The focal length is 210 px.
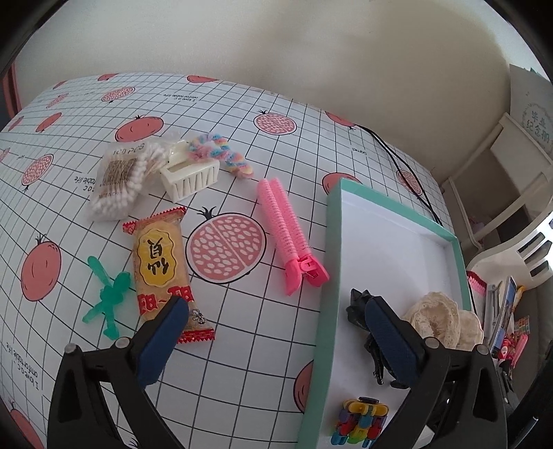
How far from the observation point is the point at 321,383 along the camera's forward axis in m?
0.120

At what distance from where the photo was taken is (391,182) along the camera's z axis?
0.302 m

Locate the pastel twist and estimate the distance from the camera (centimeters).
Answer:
[220, 155], 16.1 centimeters

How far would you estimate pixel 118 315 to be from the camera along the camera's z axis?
0.122 m

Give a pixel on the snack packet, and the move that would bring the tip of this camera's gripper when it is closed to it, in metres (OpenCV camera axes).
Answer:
[161,261], offset (-0.076, -0.019, -0.002)

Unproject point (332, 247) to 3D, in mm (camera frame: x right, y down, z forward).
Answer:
(51, 8, 184)

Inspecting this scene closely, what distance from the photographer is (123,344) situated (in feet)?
0.193

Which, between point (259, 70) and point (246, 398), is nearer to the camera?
point (246, 398)

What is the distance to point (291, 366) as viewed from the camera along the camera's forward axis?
5.57 inches

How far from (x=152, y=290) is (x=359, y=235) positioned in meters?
0.202

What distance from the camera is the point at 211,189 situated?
19.9 centimetres

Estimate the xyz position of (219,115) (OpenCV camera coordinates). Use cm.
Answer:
(-8.2, -17.9, 26.7)

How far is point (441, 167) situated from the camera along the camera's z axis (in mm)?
421

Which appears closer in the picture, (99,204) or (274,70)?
(99,204)

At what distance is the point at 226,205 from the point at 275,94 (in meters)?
0.293

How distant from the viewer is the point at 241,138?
0.823 ft

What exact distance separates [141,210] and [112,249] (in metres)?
0.046

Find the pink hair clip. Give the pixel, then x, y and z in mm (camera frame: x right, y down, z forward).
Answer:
(290, 235), at (12, -2, 172)

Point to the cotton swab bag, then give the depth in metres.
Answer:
(119, 175), 0.136 metres

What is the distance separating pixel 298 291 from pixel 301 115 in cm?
30.0
